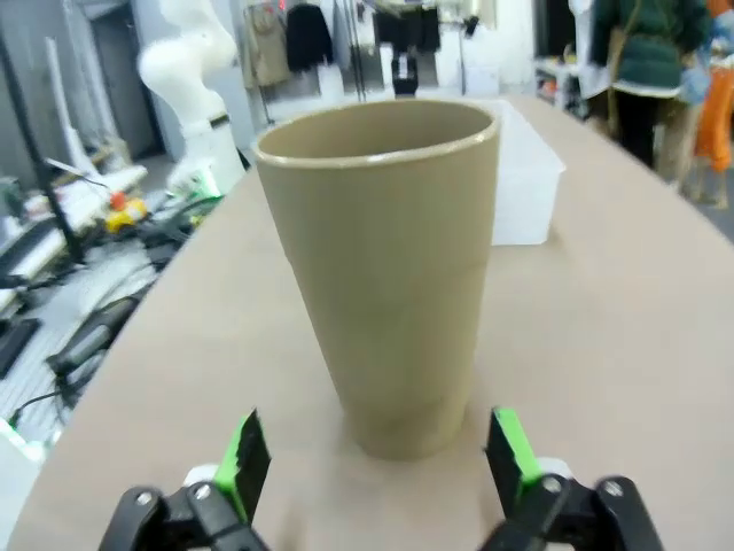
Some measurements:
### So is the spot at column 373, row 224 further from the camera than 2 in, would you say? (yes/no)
yes

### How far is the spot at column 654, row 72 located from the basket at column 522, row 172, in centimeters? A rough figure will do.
about 165 cm

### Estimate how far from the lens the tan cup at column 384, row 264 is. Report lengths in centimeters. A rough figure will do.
about 13 cm

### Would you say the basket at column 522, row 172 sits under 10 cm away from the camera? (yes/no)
no

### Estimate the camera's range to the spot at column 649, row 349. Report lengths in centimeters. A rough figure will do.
about 24 cm

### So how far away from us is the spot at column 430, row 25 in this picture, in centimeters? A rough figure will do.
about 44 cm

